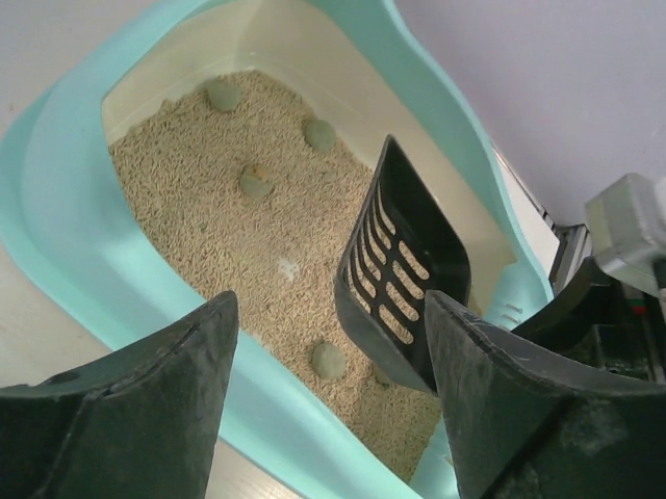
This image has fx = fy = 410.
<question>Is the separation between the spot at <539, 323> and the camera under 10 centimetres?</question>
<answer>no</answer>
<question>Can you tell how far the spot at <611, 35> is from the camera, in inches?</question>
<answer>20.3 inches</answer>
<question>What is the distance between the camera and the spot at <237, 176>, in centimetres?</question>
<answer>37.7 centimetres</answer>
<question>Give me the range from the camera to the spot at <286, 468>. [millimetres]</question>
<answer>263 millimetres</answer>
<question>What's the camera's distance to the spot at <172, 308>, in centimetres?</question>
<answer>19.0 centimetres</answer>
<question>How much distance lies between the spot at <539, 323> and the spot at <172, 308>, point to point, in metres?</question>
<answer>0.209 metres</answer>
